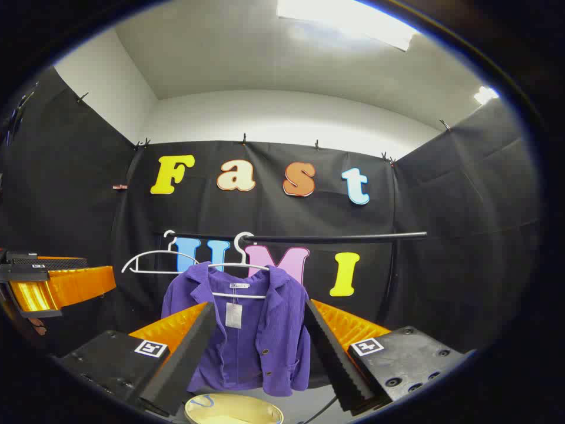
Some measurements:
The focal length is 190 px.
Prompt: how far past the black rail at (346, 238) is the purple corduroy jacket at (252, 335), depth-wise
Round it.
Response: approx. 6 centimetres

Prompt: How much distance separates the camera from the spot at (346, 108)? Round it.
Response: approx. 185 centimetres

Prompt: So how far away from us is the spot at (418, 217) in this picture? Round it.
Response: approx. 96 centimetres

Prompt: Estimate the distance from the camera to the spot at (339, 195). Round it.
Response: approx. 111 centimetres

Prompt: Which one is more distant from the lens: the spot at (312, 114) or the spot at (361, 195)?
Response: the spot at (312, 114)

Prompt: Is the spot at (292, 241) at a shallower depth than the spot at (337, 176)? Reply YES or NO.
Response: YES

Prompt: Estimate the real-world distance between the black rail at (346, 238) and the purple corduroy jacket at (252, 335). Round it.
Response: approx. 39 centimetres

